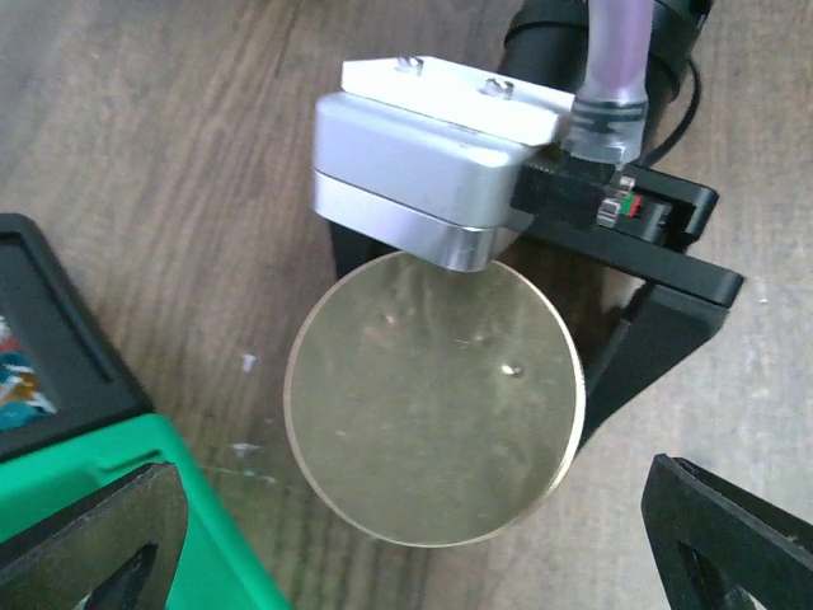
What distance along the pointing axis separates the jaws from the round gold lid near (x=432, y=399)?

Roughly 42 millimetres

